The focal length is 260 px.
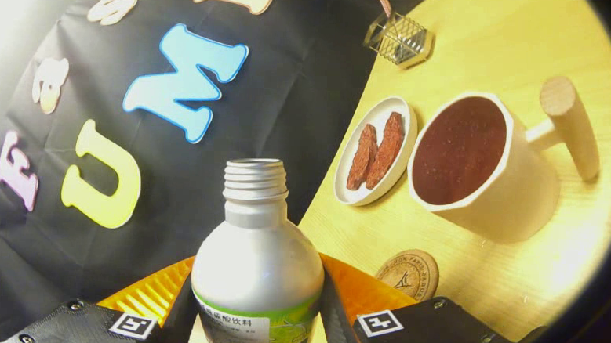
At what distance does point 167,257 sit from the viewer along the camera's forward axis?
60.0cm

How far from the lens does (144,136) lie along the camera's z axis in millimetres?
578

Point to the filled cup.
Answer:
(474,164)

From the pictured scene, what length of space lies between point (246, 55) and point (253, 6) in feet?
0.70

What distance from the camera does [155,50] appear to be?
1.881 ft

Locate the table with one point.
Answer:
[503, 27]

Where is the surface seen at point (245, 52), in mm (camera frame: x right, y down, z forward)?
(-153, -372, 614)

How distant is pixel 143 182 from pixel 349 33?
0.77 metres

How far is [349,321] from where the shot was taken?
7.9 centimetres

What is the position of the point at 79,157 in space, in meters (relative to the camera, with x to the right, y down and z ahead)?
(-0.663, -0.034, 0.547)

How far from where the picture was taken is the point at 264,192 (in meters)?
0.10

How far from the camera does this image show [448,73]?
0.31m

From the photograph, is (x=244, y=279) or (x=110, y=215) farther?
(x=110, y=215)

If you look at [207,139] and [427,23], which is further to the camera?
[207,139]

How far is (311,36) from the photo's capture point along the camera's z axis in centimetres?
64.1

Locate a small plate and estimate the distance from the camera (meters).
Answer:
[377, 149], 0.366 meters

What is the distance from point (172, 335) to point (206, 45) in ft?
2.45

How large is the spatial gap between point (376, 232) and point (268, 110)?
462 mm

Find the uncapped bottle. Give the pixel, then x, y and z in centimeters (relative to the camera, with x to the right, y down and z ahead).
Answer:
(256, 278), at (-1.7, 4.9, 9.2)

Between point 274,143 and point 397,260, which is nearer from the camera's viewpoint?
point 397,260

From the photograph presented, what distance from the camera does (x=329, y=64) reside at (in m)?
0.65
